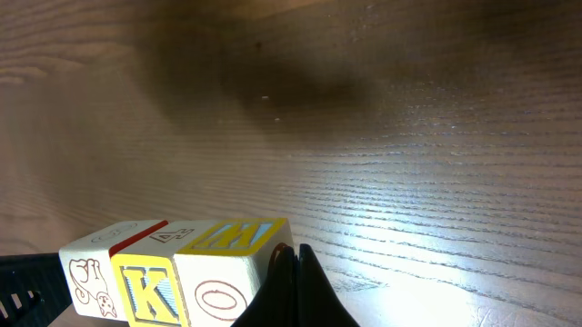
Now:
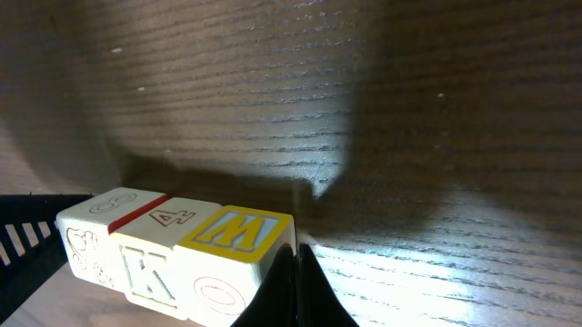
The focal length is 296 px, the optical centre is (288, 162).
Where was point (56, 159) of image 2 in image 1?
[204, 161]
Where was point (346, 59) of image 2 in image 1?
[404, 108]
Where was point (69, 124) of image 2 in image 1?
[220, 139]
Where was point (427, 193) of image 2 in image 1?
[448, 178]
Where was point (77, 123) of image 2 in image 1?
[227, 139]
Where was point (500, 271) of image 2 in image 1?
[489, 221]
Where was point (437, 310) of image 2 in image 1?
[455, 249]
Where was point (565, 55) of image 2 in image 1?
[511, 111]
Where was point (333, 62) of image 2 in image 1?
[398, 109]
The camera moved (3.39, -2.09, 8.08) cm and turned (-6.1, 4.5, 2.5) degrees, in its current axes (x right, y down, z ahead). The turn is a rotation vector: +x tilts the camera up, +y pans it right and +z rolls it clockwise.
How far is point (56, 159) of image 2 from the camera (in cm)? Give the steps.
In image 1: (204, 161)
Lens distortion: small
Corrected for the turn = (204, 161) rotated by (6.1, -4.5, -2.5) degrees = (177, 133)
Shift in x = 177 - 56 = 121 px
Pixels from centre = 177 - 288 = -111 px
Depth = (focal length · move right - pixels from centre · move ahead) / shift = (296 · 3.39 - (-111) · 8.08) / 121 = (1003.44 - (-896.88)) / 121 = 1900.32 / 121 = 15.7 cm
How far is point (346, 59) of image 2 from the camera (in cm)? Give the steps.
In image 1: (404, 108)
Lens distortion: small
Corrected for the turn = (404, 108) rotated by (6.1, -4.5, -2.5) degrees = (377, 72)
Shift in x = 377 - 346 = 31 px
Pixels from centre = 377 - 288 = 89 px
Depth = (focal length · move right - pixels from centre · move ahead) / shift = (296 · 3.39 - 89 · 8.08) / 31 = (1003.44 - 719.12) / 31 = 284.32 / 31 = 9.2 cm
